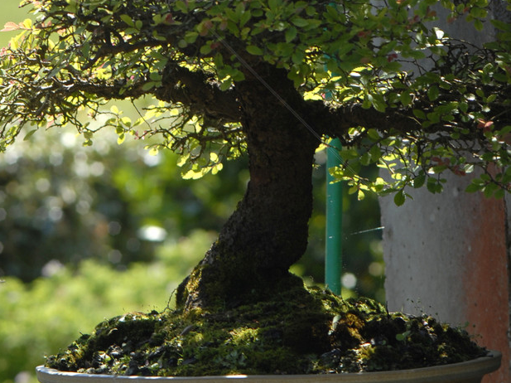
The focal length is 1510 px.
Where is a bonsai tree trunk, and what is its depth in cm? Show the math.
Position in the image: (260, 209)
Edges: (230, 307), (296, 98)
Span in pixels = sqrt((296 - 230)^2 + (307 - 98)^2) = 219 px
Physical span: about 22.0 cm
Depth = focal length * physical span / span in pixels = 1510 * 22.0 / 219 = 151.7 cm
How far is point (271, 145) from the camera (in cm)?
150.5
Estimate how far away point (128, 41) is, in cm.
139.9
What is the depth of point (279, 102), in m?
1.485
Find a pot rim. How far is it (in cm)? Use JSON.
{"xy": [270, 381], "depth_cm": 128.5}
